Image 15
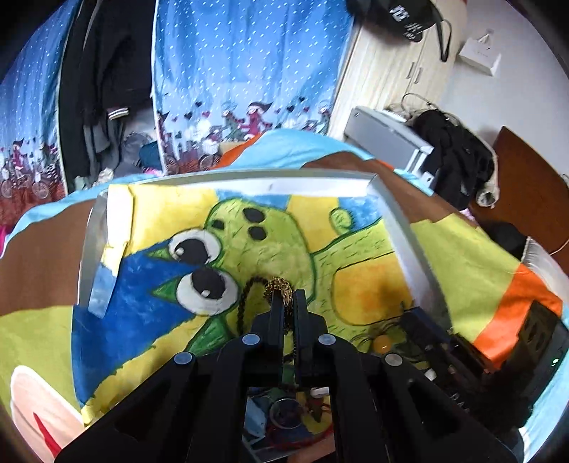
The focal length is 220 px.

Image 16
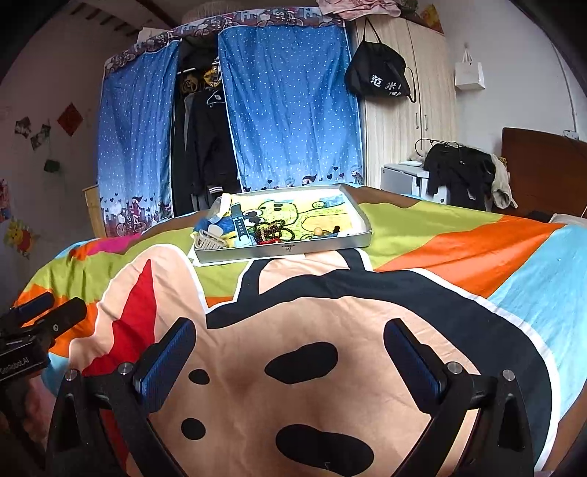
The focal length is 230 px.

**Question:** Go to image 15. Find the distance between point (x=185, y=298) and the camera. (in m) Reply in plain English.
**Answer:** In camera coordinates, point (x=185, y=298) has a depth of 0.167 m.

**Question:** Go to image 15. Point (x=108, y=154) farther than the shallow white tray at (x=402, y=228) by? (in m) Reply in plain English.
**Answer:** The difference in camera distance, point (x=108, y=154) minus the shallow white tray at (x=402, y=228), is 0.406 m.

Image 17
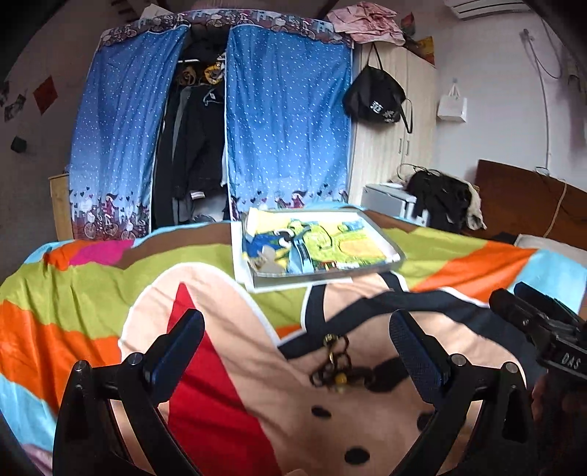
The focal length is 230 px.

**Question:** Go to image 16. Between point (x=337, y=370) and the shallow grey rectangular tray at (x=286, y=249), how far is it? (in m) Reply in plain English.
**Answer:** Straight-line distance, the shallow grey rectangular tray at (x=286, y=249) to point (x=337, y=370): 0.232 m.

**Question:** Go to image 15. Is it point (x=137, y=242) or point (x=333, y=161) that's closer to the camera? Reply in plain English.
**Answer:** Of point (x=137, y=242) and point (x=333, y=161), the camera is closer to point (x=137, y=242).

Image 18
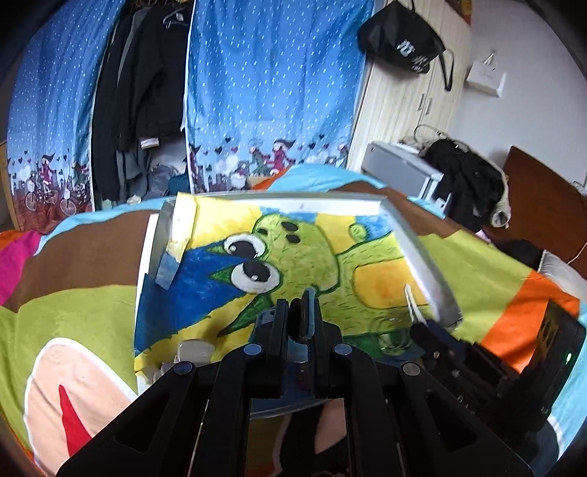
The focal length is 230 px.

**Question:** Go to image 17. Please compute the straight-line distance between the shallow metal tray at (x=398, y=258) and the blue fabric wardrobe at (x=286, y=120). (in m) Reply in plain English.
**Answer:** Taking depth into account, the shallow metal tray at (x=398, y=258) and the blue fabric wardrobe at (x=286, y=120) are 0.908 m apart.

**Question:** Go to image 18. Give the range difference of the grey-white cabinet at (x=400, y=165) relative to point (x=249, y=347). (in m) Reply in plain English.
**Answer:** The grey-white cabinet at (x=400, y=165) is more remote from the camera than point (x=249, y=347) by 0.673 m.

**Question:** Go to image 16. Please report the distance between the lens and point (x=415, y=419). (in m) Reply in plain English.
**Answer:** Point (x=415, y=419) is at a depth of 0.159 m.

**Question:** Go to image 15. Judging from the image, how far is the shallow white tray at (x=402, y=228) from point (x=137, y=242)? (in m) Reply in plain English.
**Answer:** The distance from the shallow white tray at (x=402, y=228) to point (x=137, y=242) is 0.307 m.

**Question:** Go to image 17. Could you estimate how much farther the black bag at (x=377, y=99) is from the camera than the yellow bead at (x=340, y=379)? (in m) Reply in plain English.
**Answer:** The additional distance from the camera to the black bag at (x=377, y=99), beyond the yellow bead at (x=340, y=379), is 0.608 m.

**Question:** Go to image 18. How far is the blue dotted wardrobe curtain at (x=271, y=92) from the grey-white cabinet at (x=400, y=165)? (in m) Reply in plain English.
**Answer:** The blue dotted wardrobe curtain at (x=271, y=92) and the grey-white cabinet at (x=400, y=165) sit about 0.545 m from each other.

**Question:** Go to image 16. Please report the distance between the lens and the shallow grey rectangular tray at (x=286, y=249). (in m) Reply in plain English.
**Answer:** Relative to the camera, the shallow grey rectangular tray at (x=286, y=249) sits at a depth of 0.416 m.

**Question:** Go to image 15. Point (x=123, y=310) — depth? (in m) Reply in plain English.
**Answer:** The camera depth at point (x=123, y=310) is 0.141 m.

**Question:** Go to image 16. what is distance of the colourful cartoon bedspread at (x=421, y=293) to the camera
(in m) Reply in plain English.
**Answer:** The photo places the colourful cartoon bedspread at (x=421, y=293) at a depth of 0.295 m.

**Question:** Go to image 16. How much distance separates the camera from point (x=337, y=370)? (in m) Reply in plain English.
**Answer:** Point (x=337, y=370) is at a depth of 0.260 m.

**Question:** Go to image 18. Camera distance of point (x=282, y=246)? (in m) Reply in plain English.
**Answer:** Looking through the camera, point (x=282, y=246) is about 0.281 m away.

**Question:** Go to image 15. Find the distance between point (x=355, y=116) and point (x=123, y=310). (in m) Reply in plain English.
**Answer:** The estimated distance from point (x=123, y=310) to point (x=355, y=116) is 0.968 m.

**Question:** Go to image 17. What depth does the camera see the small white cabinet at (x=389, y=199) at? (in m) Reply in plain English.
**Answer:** The estimated depth of the small white cabinet at (x=389, y=199) from the camera is 1.032 m.

